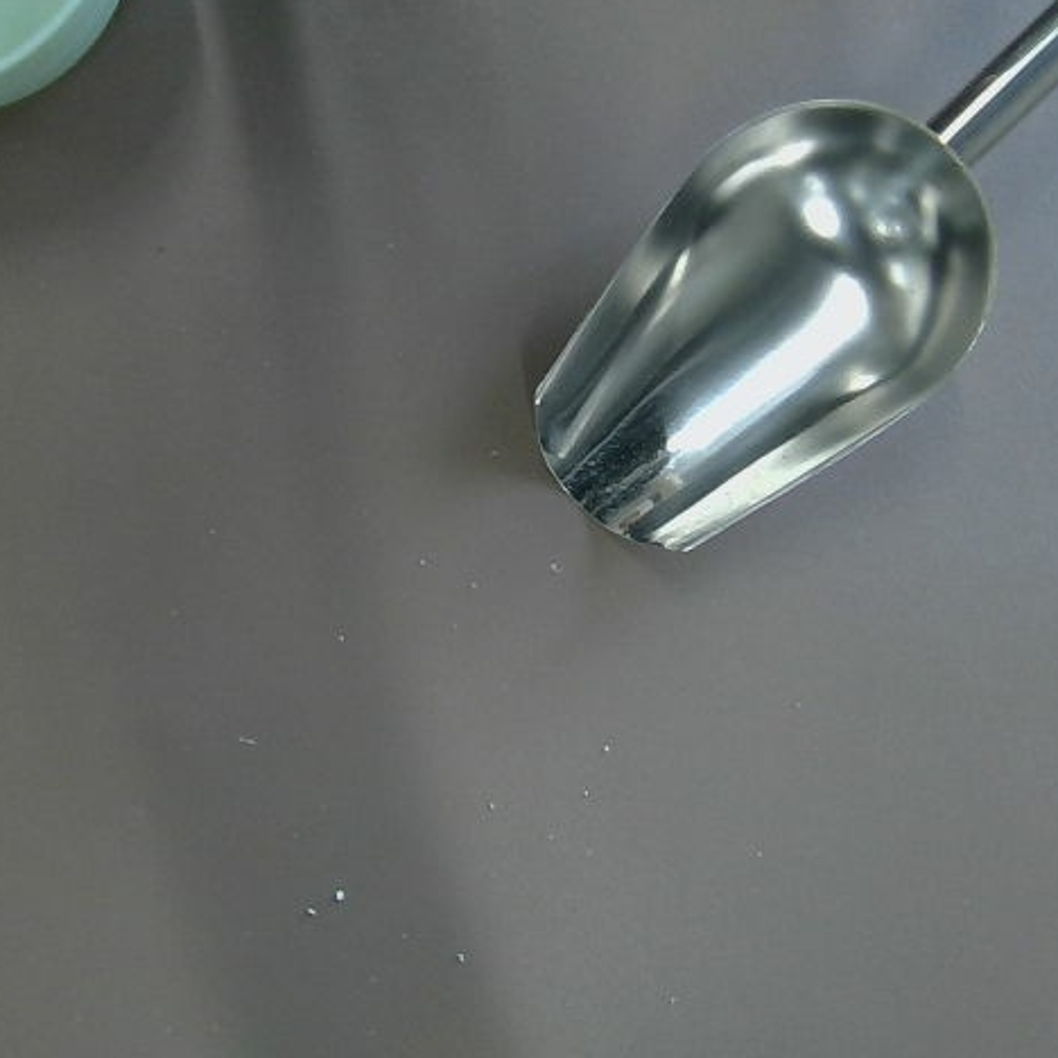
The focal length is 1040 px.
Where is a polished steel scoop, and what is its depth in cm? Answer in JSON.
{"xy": [769, 313], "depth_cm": 32.0}
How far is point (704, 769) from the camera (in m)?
0.35
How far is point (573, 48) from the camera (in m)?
0.35
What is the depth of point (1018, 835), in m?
0.34
